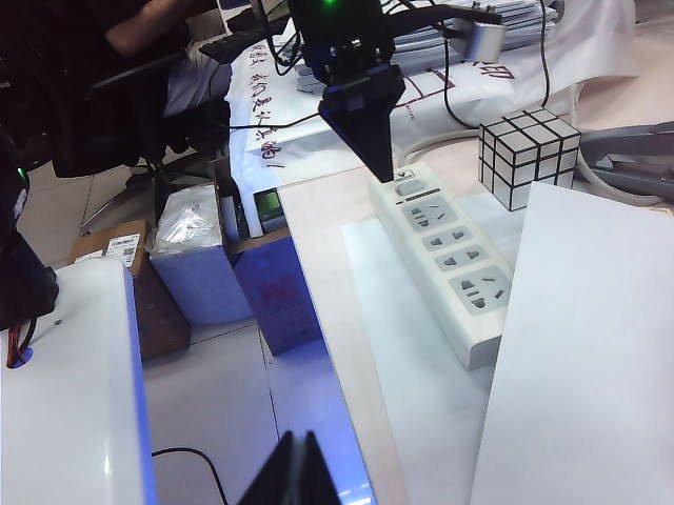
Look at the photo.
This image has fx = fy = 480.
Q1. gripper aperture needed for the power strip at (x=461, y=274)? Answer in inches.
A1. 2.3

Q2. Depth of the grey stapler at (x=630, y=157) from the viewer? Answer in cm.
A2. 38.4

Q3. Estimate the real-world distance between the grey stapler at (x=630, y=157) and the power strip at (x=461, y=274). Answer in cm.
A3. 18.9

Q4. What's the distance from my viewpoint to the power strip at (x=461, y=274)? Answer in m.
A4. 0.316

